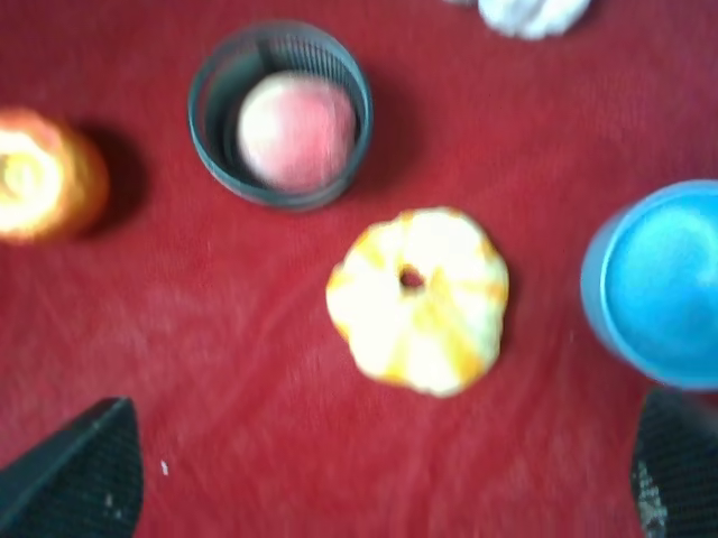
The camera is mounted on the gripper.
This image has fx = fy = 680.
**How far is the surface at <149, 443> from me, looking through this camera? Reply in plain English.**
The surface at <149, 443> sits about 16.7 inches away.

**What is the depth value of the cup at <282, 201>? Reply in plain English.**
Roughly 13.8 inches from the viewpoint.

**Of the two, the peach at <297, 128> and the surface at <303, 308>, which one is farther back? Reply in plain English.**
The farther one is the surface at <303, 308>.

**What's the distance to the surface at <393, 271> from the camera position? Reply in plain English.**
Around 16.3 inches.

**Depth order question: does the surface at <342, 234> come after the surface at <259, 187> going away from the camera?**
Yes

